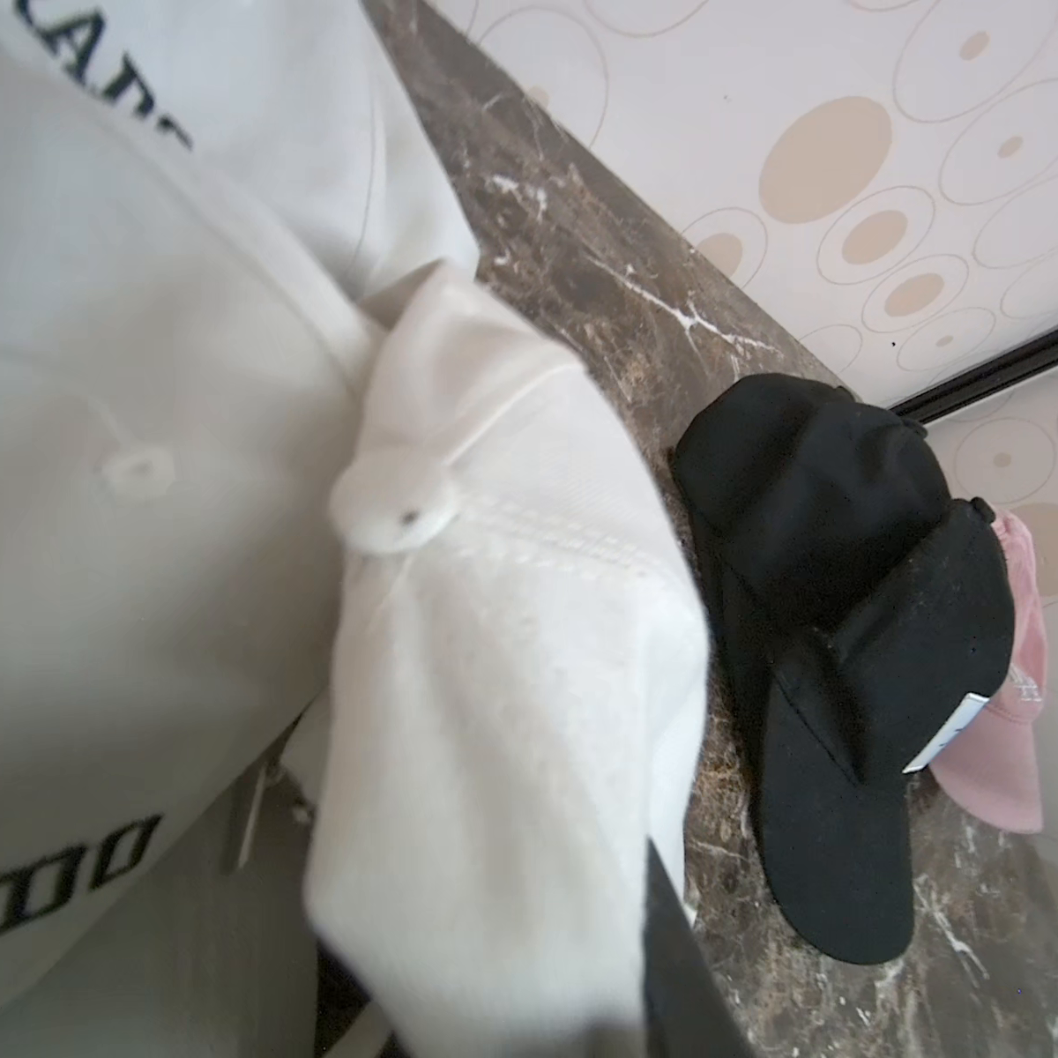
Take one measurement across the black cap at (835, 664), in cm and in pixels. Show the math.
True size ≈ 13.5 cm
Opposite edges: (731, 688), (1013, 624)
Size in the image = √((1013 - 731)² + (688 - 624)²) = 289 px
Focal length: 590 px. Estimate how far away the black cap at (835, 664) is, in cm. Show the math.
Distance from the camera = focal length · true size / size in the image = 590 · 13.5 / 289 = 27.6 cm
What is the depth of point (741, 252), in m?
0.559
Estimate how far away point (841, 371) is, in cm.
74.3
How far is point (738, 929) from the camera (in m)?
0.251
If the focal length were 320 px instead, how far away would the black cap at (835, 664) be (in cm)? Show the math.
Distance from the camera = focal length · true size / size in the image = 320 · 13.5 / 289 = 14.9 cm
